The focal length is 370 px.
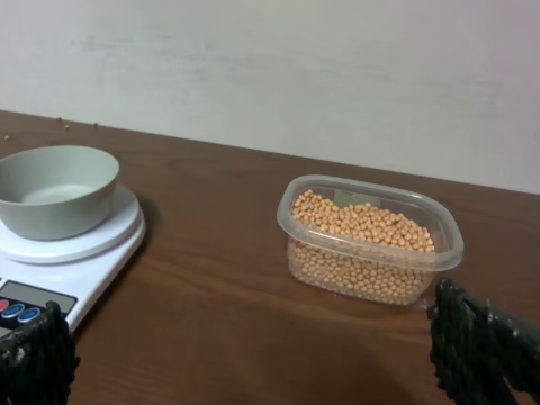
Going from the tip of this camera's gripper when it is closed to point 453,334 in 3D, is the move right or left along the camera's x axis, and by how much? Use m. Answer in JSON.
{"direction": "right", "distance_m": 0.049}

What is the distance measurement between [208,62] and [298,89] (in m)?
0.148

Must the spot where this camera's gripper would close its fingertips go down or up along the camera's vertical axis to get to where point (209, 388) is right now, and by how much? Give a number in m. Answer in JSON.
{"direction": "down", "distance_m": 0.097}

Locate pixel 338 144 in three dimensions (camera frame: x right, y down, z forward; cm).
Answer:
(10.9, -9.5, 60.6)

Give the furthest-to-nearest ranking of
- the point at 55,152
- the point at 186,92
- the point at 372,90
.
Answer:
the point at 186,92 > the point at 372,90 > the point at 55,152

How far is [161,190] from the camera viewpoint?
0.478m

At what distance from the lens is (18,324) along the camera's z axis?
25.6 cm

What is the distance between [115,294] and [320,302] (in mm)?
186

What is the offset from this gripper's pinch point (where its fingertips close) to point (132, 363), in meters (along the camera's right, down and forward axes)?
(-0.094, 0.085, 0.167)

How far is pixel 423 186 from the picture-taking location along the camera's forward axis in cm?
58.2

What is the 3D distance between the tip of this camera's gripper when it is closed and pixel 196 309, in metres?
0.234

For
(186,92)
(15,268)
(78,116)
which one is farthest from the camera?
(78,116)

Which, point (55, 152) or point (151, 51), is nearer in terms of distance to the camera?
point (55, 152)

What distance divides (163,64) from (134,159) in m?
0.165

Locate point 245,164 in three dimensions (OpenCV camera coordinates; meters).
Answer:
(-0.039, -0.059, 0.575)

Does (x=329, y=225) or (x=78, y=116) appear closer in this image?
(x=329, y=225)

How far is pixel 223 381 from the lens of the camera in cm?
26.1

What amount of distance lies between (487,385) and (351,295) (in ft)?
0.928

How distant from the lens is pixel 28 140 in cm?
56.5

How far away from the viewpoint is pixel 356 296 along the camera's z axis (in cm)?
34.8

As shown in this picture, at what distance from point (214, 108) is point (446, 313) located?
563 mm

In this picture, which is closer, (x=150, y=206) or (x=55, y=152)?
(x=55, y=152)

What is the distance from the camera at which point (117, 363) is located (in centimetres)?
26.0

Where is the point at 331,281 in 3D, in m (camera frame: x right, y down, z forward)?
(0.056, 0.073, 0.344)

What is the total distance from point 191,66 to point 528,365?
1.935 feet

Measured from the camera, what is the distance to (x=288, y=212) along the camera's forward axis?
33.2 cm

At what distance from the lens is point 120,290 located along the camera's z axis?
32.0cm
